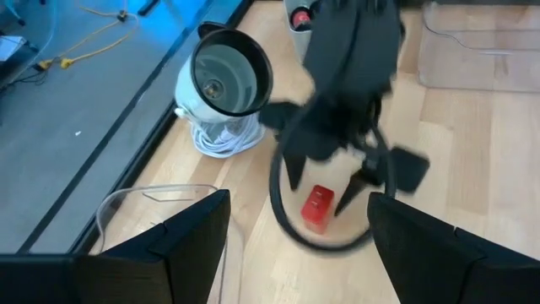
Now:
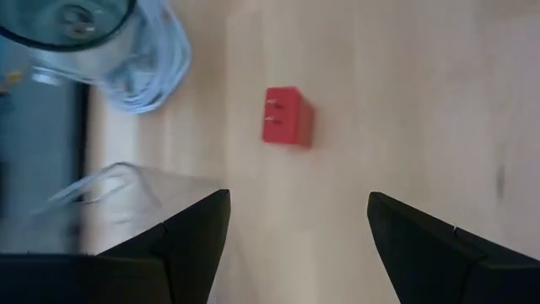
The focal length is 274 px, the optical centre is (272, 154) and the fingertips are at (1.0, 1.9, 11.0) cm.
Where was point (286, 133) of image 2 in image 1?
[317, 215]
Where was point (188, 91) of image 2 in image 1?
[249, 157]
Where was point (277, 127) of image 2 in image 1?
[314, 209]
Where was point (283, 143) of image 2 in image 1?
[311, 221]
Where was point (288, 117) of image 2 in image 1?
[324, 207]
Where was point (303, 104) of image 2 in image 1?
[333, 203]
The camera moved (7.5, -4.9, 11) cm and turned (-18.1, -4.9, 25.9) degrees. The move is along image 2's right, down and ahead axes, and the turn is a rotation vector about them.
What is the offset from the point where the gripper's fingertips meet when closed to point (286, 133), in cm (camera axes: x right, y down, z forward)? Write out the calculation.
In image 1: (317, 215)
Lens distortion: small
Without the rotation = (317, 215) rotated by (18.1, 4.9, -25.9) degrees = (344, 99)
Disparity in x = 344 − 286 = 58 px
Pixels from centre = 344 − 272 = 72 px
Depth = (focal length × move right − pixels from centre × move ahead) / disparity = (274 × 7.5 − 72 × 11) / 58 = (2055 − 792) / 58 = 1263 / 58 = 21.8 cm
Right of the camera = (x − centre x) × depth / focal length = (286 − 272) × 21.8 / 274 = 1.1 cm
Down from the camera = (y − centre y) × depth / focal length = (133 − 154) × 21.8 / 274 = -1.7 cm
From the fingertips = (right, down, depth) − fingertips = (1.1, -1.7, 21.8) − (1.0, 1.9, 11.0) = (0.1, -3.6, 10.8) cm
Would the fingertips close on that exact spot? no
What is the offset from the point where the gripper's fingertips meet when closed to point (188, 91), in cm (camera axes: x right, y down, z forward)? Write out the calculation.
In image 1: (249, 157)
Lens distortion: small
Without the rotation = (249, 157) rotated by (18.1, 4.9, -25.9) degrees = (255, 76)
Disparity in x = 255 − 188 = 67 px
Pixels from centre = 255 − 272 = -17 px
Depth = (focal length × move right − pixels from centre × move ahead) / disparity = (274 × 7.5 − (-17) × 11) / 67 = (2055 − (-187)) / 67 = 2242 / 67 = 33.5 cm
Right of the camera = (x − centre x) × depth / focal length = (188 − 272) × 33.5 / 274 = -10.3 cm
Down from the camera = (y − centre y) × depth / focal length = (91 − 154) × 33.5 / 274 = -7.7 cm
From the fingertips = (right, down, depth) − fingertips = (-10.3, -7.7, 33.5) − (1.0, 1.9, 11.0) = (-11.3, -9.6, 22.5) cm
Would the fingertips close on that exact spot? no
